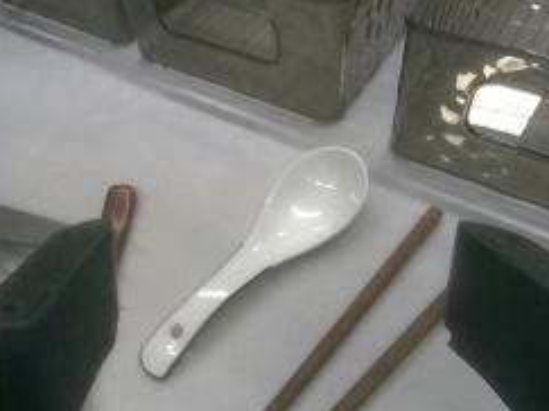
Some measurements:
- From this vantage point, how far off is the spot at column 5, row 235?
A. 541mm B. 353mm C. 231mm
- C
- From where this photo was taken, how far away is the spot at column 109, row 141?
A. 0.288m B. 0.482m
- A
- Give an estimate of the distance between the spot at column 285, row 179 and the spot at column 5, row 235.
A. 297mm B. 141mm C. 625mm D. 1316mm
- B
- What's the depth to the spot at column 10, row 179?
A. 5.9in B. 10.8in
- B
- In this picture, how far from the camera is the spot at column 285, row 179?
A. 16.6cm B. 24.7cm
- B
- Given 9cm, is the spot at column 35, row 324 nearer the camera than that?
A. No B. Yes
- B
